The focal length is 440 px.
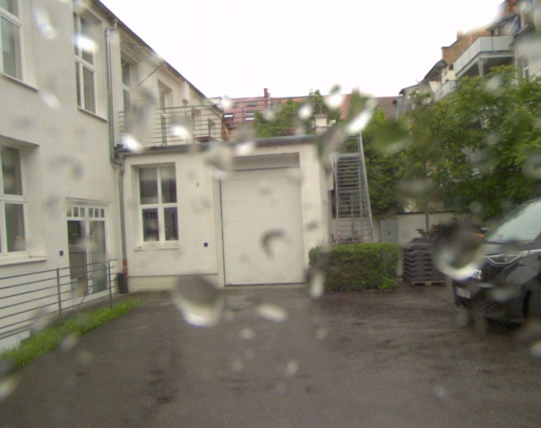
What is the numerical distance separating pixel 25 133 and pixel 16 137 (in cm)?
26

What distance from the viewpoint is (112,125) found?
41.8ft

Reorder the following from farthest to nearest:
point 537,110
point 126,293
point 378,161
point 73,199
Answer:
point 378,161
point 537,110
point 126,293
point 73,199

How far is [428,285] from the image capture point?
381 inches

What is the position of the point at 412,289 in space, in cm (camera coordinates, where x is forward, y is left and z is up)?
(976, -328, -173)

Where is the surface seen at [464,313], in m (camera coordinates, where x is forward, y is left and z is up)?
(6.41, -2.96, -1.49)

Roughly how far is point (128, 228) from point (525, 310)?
1040 cm

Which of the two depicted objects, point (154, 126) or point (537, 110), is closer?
point (154, 126)

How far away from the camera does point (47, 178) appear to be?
9.95 m

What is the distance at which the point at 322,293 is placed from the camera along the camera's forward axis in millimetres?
9776

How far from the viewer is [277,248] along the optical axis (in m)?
12.7

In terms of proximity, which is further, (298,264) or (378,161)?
(378,161)

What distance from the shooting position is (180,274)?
1242 centimetres

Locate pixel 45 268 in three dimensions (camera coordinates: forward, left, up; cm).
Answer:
(970, 476, -118)

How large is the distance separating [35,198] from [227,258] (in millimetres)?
5235

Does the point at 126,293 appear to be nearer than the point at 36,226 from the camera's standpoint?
No

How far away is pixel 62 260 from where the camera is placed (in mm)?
10217

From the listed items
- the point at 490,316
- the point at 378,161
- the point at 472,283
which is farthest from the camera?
the point at 378,161

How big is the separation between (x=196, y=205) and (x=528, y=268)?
8877mm

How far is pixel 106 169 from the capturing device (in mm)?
12349

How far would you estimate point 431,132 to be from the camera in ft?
58.0

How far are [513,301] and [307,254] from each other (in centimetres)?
690

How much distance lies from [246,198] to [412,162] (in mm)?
7711
